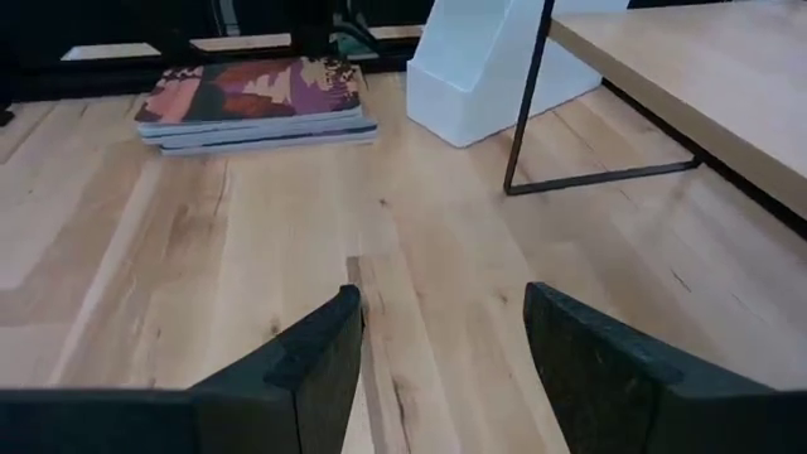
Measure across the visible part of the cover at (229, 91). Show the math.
Real size ≈ 21.8 cm
Opposite edges: (149, 98), (356, 82)
Apparent size = √((356 - 149)² + (98 - 82)²) = 208 px
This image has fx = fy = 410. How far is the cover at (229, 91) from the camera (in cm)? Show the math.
Distance = focal length × real size / apparent size = 410 × 21.8 / 208 = 43.0 cm
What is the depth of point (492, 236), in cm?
32.3
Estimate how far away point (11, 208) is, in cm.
34.3
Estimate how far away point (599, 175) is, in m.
0.381
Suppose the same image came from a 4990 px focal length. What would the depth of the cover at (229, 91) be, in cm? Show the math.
Distance = focal length × real size / apparent size = 4990 × 21.8 / 208 = 523.0 cm
